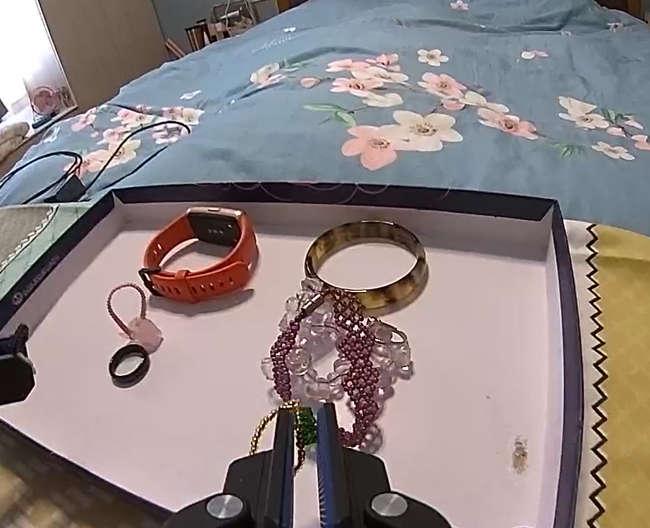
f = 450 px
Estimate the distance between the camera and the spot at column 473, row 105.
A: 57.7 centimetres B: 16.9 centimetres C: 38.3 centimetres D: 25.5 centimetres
A
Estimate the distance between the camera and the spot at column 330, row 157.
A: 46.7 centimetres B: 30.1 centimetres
A
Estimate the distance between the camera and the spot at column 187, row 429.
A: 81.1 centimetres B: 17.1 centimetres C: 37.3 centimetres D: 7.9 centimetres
B
